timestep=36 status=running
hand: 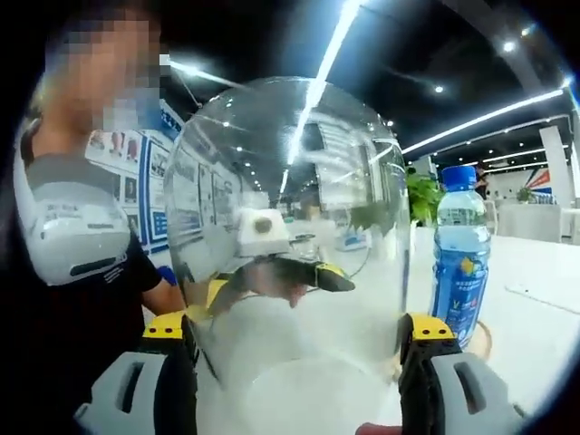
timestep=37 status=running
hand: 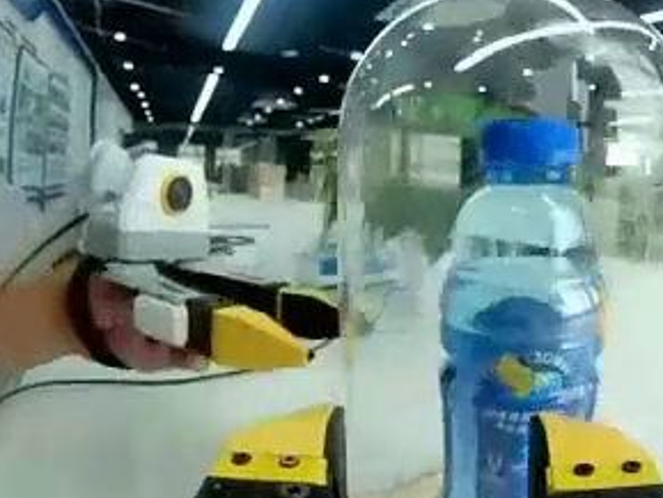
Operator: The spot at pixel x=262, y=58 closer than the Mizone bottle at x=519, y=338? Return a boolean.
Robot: false
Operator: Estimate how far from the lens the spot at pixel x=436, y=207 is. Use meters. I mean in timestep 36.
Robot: 0.48 m
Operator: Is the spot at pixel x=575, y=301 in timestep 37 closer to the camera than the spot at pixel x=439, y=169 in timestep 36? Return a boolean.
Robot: true
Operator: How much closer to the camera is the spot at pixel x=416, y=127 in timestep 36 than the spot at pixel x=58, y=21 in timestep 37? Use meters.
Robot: 0.77 m
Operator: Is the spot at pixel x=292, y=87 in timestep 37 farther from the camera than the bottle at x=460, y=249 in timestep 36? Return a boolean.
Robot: true
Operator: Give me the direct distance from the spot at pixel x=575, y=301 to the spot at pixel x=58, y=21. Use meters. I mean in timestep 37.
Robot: 5.09 m
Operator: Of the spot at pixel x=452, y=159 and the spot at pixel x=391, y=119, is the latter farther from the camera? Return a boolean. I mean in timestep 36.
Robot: false
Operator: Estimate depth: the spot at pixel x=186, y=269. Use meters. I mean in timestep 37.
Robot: 0.29 m
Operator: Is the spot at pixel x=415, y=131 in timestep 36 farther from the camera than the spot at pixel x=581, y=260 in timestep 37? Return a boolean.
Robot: true
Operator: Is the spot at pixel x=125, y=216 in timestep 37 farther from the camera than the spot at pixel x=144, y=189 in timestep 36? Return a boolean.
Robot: false
